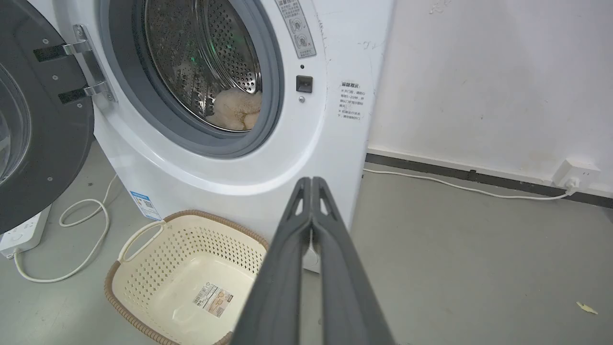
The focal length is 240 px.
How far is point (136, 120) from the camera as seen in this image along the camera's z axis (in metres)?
0.49

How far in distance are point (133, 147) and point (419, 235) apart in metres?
0.79

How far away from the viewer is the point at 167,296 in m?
0.56

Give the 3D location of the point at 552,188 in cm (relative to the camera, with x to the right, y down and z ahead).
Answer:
(86.8, 6.3, 77.9)

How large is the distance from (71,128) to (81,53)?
137 mm

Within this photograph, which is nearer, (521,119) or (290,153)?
(290,153)

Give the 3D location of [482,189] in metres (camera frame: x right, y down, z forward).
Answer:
(0.649, 0.068, 0.838)

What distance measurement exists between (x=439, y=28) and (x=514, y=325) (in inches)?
30.56

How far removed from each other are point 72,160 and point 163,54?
279mm

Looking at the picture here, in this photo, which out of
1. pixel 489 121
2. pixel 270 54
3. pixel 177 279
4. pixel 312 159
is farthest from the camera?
pixel 489 121

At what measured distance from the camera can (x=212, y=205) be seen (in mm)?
547

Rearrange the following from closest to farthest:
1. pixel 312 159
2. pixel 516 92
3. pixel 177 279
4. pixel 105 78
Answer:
pixel 312 159, pixel 105 78, pixel 177 279, pixel 516 92

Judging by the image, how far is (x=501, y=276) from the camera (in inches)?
23.49

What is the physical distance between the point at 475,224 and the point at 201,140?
2.706 ft

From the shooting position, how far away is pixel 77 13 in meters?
0.37

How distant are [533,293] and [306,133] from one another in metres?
0.71

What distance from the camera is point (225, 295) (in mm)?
561

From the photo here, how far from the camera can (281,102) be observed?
0.36m

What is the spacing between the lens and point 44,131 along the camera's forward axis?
1.291 feet

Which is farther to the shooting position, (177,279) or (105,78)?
(177,279)

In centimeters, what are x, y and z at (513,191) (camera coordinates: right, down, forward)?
(75.4, 7.7, 81.9)

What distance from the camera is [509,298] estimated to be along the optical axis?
55.3cm

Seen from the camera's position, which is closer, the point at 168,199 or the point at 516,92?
the point at 168,199
